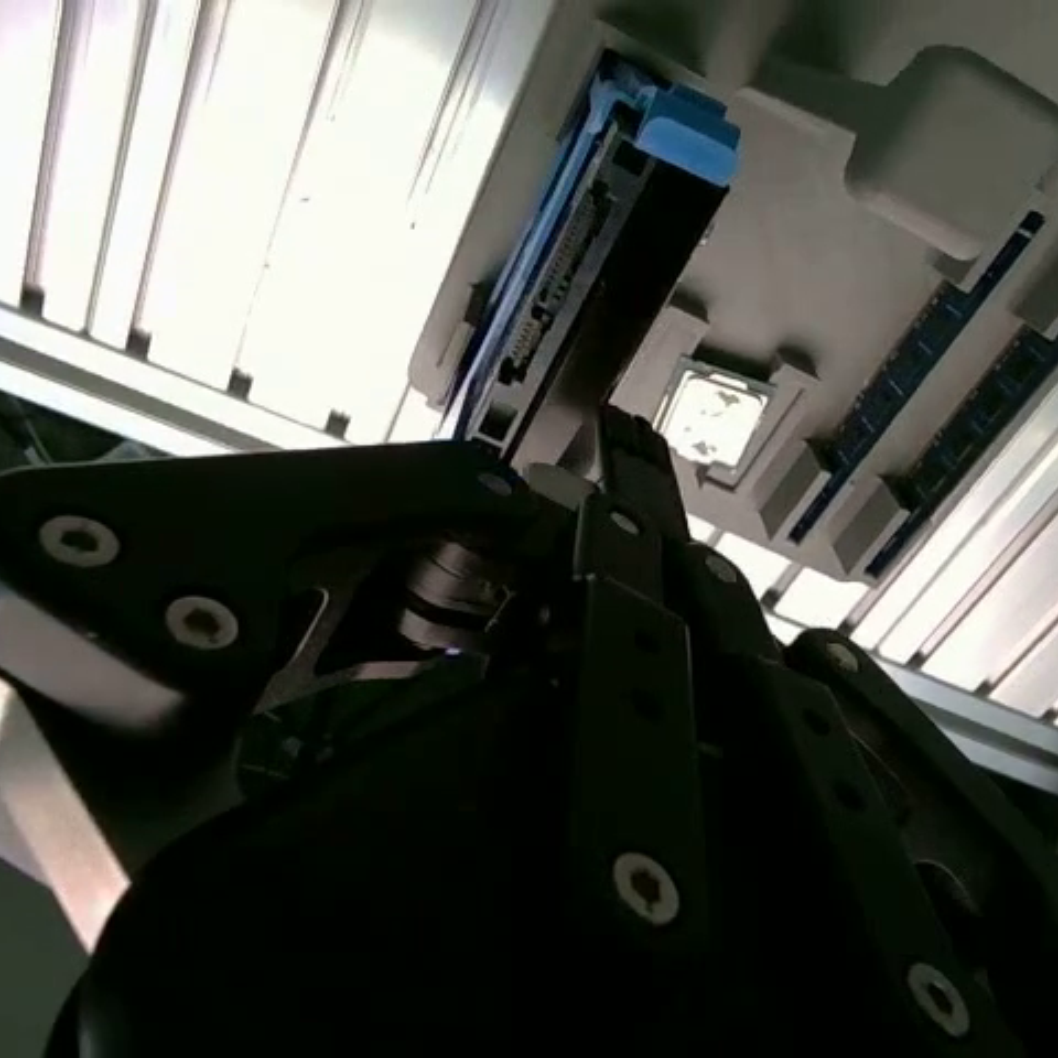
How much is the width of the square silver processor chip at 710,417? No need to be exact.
Around 34 mm
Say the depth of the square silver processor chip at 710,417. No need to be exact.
Around 319 mm
